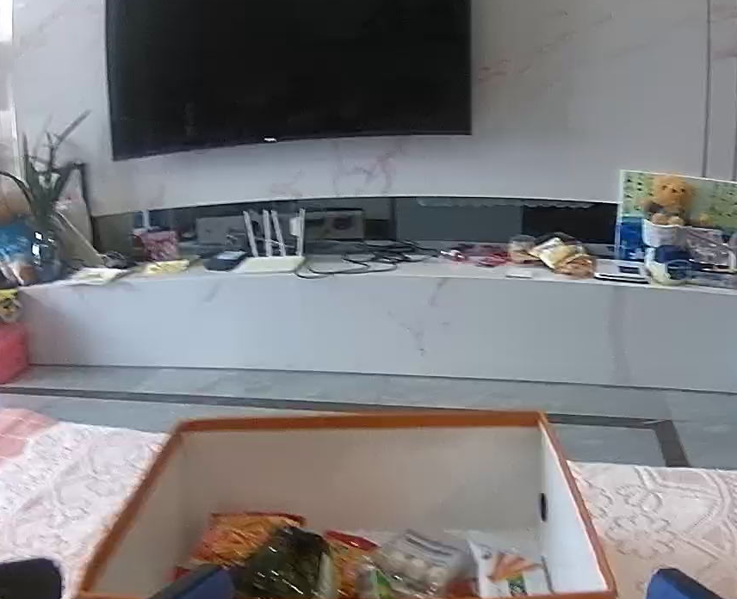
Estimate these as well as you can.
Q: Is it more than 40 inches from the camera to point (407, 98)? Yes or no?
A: Yes.
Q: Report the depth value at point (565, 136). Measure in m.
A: Around 1.813 metres.
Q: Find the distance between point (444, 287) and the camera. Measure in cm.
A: Around 177.0 centimetres.
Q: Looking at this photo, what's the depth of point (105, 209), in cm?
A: Around 225.4 centimetres.
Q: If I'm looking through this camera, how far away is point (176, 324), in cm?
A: Around 199.4 centimetres.
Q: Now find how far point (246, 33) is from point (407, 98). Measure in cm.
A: Around 54.4 centimetres.
